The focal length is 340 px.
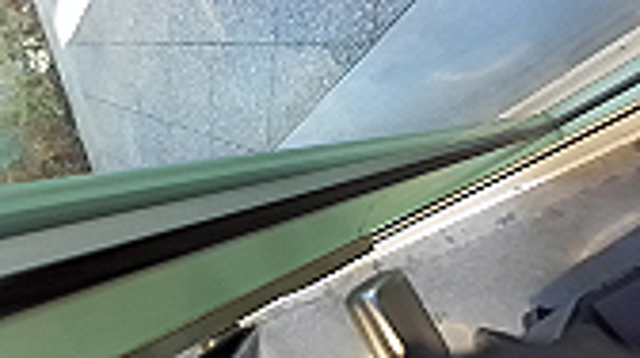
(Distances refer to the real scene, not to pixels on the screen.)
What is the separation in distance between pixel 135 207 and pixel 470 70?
0.898m

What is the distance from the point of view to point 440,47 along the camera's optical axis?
35.31 inches

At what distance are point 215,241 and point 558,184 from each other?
1.066 metres

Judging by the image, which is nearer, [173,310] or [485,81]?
[173,310]

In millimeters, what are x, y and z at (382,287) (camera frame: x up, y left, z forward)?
(-60, -35, 190)

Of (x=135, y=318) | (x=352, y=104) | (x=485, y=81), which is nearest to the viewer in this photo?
(x=135, y=318)

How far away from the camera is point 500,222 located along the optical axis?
3.533 feet

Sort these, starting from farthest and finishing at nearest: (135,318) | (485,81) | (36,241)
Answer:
(485,81), (135,318), (36,241)

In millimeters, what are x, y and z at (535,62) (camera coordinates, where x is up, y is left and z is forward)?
(260, -484, 769)

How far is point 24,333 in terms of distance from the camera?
0.112 meters

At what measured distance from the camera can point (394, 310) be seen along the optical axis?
0.619 ft

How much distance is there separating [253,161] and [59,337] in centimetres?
12.0

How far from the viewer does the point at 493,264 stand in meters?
1.113

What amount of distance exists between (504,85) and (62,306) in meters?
0.936

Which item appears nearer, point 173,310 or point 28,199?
point 28,199

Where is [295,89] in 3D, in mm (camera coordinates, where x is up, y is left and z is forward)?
(299, 79, 1152)

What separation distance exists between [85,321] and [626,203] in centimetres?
112.0

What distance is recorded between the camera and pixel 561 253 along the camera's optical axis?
97.0 centimetres

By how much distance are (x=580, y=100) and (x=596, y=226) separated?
40.3 cm

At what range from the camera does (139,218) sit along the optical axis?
0.508 feet

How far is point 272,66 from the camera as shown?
1158mm

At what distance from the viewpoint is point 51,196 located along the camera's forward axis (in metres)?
0.146

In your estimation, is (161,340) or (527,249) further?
(527,249)
